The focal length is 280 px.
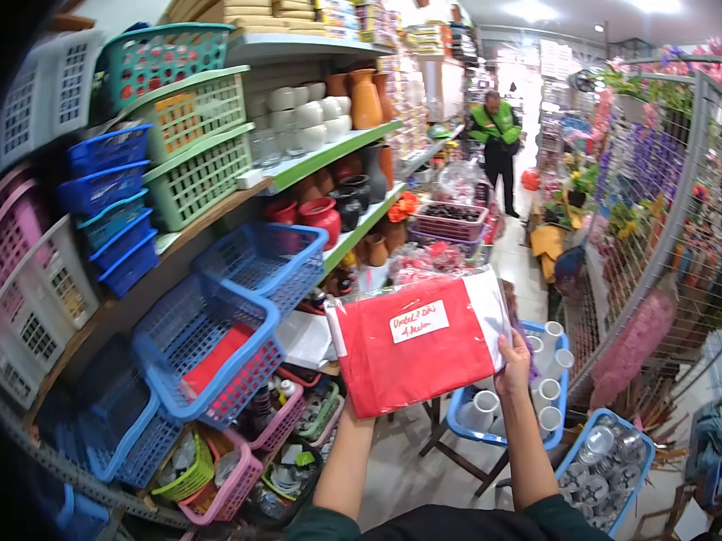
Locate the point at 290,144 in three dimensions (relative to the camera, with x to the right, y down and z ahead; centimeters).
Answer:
(-23.4, -39.8, 79.6)

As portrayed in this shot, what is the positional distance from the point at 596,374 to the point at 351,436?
107.2 centimetres

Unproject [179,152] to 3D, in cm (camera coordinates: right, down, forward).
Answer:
(-33.8, -21.0, 39.1)

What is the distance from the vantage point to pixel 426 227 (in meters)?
1.62

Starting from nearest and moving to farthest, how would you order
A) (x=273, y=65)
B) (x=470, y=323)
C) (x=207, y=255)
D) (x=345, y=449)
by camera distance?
1. (x=345, y=449)
2. (x=470, y=323)
3. (x=207, y=255)
4. (x=273, y=65)

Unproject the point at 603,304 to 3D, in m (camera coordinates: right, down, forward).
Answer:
(1.104, 0.166, 0.900)

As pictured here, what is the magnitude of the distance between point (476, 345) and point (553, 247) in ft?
6.81

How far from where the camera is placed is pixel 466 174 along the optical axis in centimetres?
206.0

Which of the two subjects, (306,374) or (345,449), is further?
(306,374)

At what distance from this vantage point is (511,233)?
2.47 meters

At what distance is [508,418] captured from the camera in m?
0.36

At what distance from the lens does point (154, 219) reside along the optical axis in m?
0.40

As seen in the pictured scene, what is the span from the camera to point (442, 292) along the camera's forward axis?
45.3cm

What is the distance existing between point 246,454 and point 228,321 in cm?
37.0

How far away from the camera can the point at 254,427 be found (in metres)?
0.74

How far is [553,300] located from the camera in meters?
1.76

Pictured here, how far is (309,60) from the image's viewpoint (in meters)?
1.05

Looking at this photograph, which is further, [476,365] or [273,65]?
[273,65]

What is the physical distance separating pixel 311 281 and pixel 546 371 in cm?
72.9

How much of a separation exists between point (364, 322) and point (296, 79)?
1187mm

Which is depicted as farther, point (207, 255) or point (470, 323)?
point (207, 255)

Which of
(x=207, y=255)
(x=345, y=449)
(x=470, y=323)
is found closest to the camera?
(x=345, y=449)

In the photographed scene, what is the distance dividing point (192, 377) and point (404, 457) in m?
1.24
